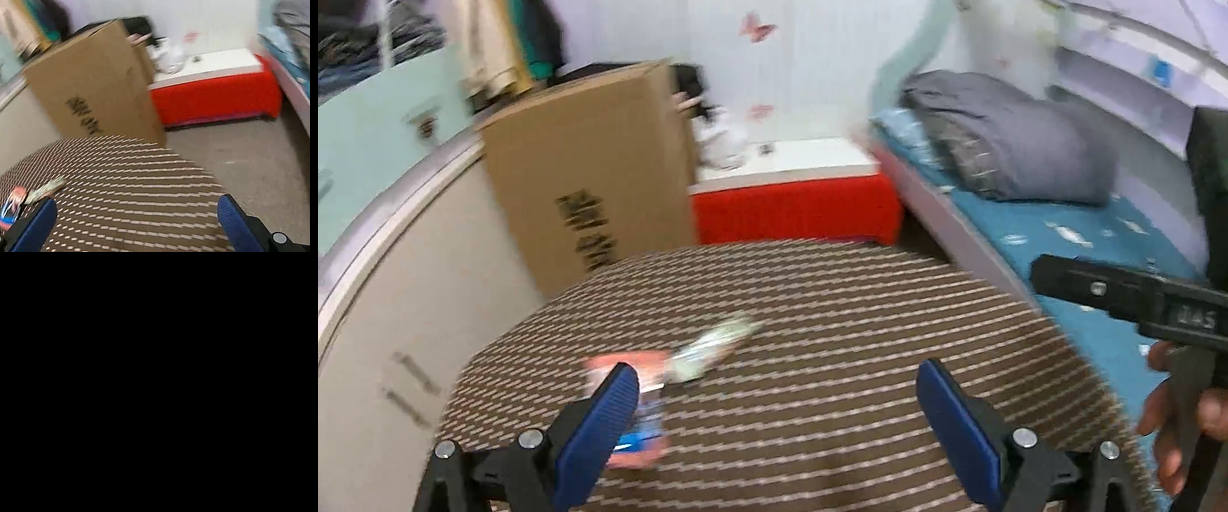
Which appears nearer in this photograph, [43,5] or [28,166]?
[28,166]

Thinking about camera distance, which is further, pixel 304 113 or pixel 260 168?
pixel 260 168

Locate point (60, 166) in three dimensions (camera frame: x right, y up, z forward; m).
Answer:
(-0.168, -0.071, 0.322)

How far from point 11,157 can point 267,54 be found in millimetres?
1597

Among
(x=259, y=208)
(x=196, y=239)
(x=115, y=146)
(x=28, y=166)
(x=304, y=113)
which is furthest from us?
(x=259, y=208)

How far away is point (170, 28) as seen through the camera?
1.263 m

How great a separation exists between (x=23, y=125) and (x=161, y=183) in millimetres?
855

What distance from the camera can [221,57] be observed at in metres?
1.221

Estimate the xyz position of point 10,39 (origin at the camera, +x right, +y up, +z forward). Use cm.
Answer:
(-74.9, 48.3, 78.7)

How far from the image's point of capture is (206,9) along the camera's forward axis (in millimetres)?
1133

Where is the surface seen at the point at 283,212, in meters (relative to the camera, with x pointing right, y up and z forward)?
(0.618, -0.388, 0.733)

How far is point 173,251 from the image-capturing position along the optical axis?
0.539 ft

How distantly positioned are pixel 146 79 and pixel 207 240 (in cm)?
107.9

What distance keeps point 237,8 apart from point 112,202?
136.2cm

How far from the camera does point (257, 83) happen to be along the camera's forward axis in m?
1.035

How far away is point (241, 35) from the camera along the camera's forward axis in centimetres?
119.6

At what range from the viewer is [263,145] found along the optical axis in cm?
106.9

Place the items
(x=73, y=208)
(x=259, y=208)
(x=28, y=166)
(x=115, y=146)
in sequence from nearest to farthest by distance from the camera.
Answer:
(x=73, y=208) < (x=115, y=146) < (x=28, y=166) < (x=259, y=208)

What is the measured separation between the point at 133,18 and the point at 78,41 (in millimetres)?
614

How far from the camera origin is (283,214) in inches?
28.59

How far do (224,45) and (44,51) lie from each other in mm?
1167

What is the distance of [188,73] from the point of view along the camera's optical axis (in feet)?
3.793

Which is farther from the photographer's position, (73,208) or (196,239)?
(73,208)
